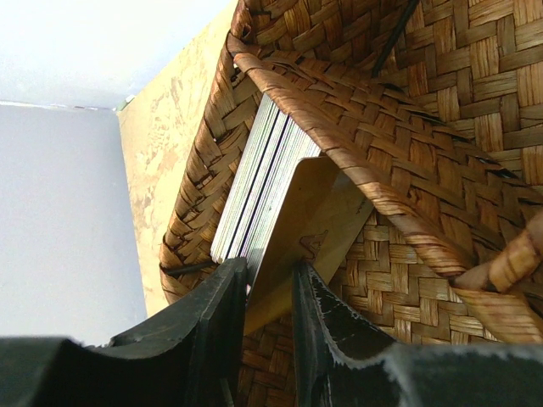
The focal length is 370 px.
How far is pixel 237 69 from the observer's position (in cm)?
11.7

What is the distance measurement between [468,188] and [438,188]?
13mm

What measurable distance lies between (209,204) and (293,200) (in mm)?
42

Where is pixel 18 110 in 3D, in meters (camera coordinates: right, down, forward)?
(-0.269, -0.099, 0.399)

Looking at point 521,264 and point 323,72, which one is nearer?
point 521,264

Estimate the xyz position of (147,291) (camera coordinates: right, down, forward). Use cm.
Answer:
(-13.6, 9.7, 40.7)

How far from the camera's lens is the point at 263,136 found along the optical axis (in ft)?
0.418

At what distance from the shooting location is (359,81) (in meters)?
0.132

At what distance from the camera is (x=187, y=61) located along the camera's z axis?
0.285 m

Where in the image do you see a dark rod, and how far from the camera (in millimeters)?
(394, 35), 139 millimeters

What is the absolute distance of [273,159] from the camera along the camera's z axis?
4.88 inches

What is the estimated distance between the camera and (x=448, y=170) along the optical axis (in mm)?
102

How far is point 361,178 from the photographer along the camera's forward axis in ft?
0.274

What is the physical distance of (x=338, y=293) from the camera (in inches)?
7.20

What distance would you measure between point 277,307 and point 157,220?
245 millimetres

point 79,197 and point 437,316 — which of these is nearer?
point 437,316

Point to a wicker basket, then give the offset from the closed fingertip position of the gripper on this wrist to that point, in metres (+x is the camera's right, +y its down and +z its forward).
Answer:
[467, 110], offset (0.070, -0.058, -0.021)

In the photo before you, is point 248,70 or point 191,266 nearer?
point 248,70

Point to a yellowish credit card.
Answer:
(310, 216)
